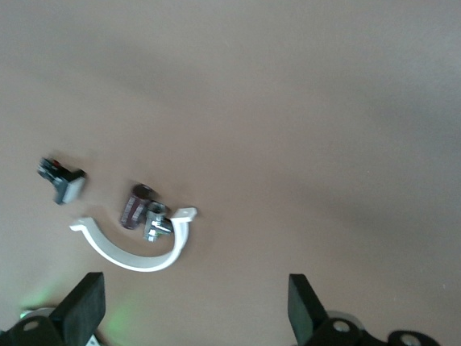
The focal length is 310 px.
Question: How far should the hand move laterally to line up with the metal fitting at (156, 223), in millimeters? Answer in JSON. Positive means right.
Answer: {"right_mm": -71}

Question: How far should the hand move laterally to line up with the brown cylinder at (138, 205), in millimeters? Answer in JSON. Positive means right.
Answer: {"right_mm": -92}

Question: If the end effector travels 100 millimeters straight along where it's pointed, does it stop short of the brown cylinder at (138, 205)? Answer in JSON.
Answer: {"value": true}

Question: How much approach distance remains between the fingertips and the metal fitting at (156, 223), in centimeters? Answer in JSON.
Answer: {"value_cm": 26.1}

